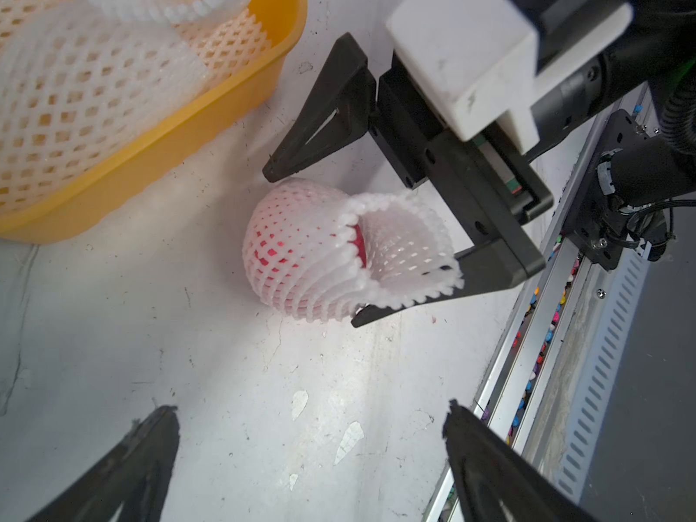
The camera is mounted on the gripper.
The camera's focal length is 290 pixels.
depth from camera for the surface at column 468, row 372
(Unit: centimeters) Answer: Roughly 26.6 centimeters from the viewpoint.
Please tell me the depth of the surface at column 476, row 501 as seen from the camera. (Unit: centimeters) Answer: Around 8.8 centimeters.
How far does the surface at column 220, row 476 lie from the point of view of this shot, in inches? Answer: About 7.2 inches from the camera.
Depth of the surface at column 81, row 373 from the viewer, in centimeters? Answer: That's 16.1 centimeters.
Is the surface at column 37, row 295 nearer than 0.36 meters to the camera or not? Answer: Yes
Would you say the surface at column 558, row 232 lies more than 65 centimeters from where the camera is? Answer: No
